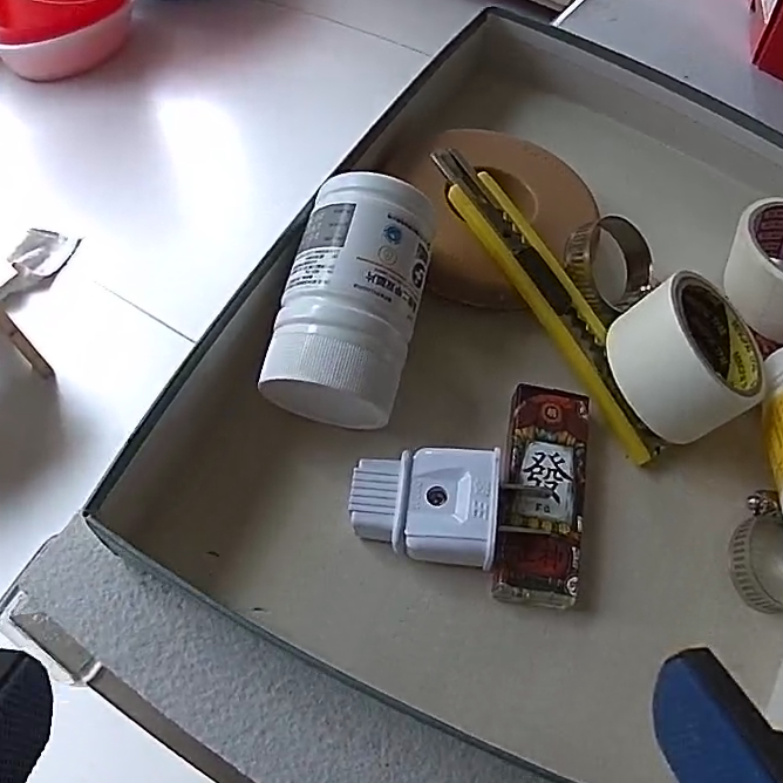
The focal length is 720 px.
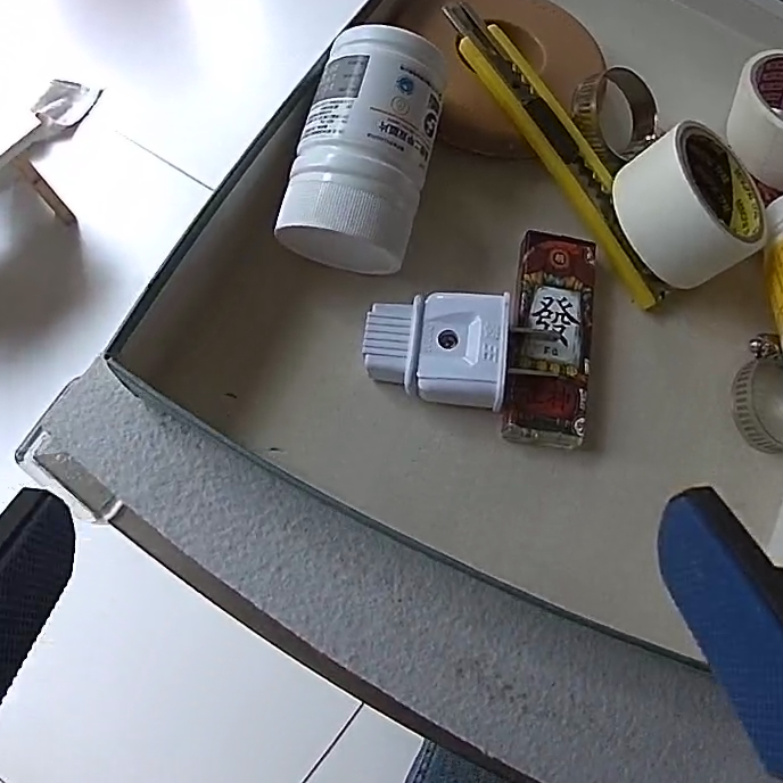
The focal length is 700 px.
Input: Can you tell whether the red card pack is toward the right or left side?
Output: Right
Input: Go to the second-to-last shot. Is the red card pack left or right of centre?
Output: Right
